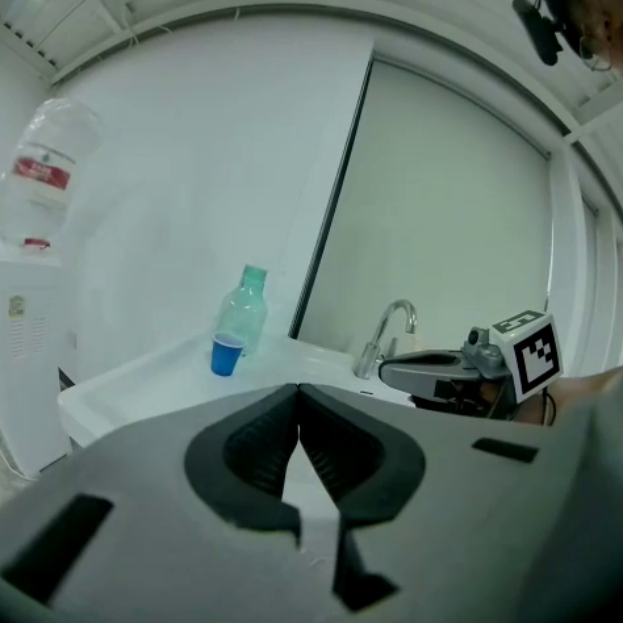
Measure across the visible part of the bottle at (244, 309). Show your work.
True size ≈ 12.0 cm
Opposite edges: (222, 303), (266, 316)
Size in the image = √((266 - 222)² + (316 - 303)²) = 46 px
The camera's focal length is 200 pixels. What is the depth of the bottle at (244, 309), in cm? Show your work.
Depth = focal length × true size / size in the image = 200 × 12.0 / 46 = 52.2 cm
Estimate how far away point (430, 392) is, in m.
0.148
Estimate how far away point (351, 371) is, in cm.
59.7
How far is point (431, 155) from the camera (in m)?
0.779
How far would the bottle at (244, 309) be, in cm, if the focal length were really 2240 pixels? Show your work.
Depth = focal length × true size / size in the image = 2240 × 12.0 / 46 = 584.3 cm
